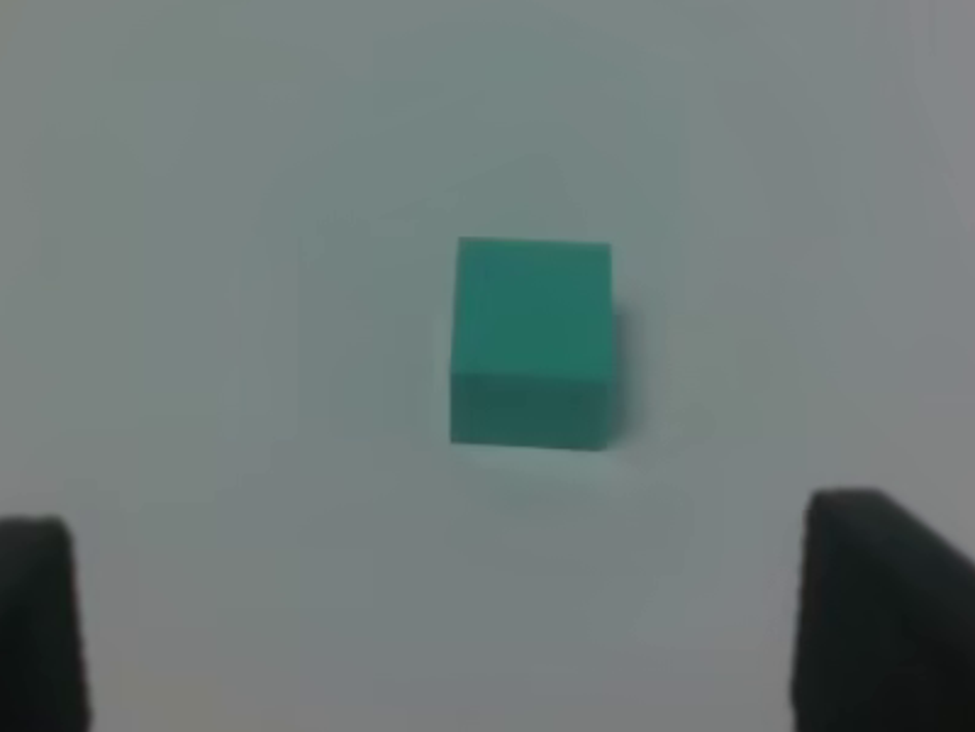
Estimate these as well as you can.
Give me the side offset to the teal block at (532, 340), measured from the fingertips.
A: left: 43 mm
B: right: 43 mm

B

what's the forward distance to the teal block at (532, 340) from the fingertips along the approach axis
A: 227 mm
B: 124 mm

A

